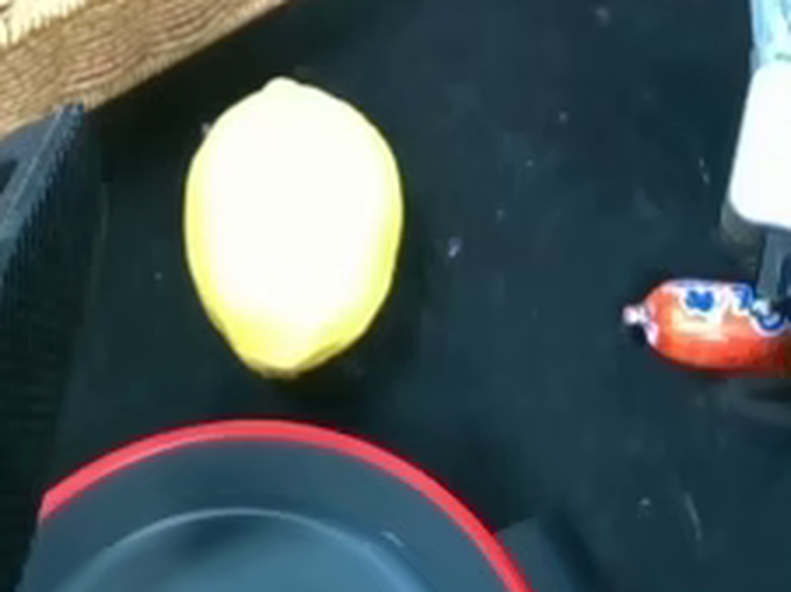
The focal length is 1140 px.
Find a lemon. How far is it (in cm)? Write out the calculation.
Pixel: (295, 180)
Edge pixels: (294, 82), (294, 373)
Apparent size = 373 - 82 = 291 px
Actual size ≈ 8.4 cm
Distance = focal length × actual size / apparent size = 1140 × 8.4 / 291 = 32.9 cm
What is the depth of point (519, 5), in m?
0.429
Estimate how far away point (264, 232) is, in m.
0.315
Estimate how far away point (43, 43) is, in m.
0.329
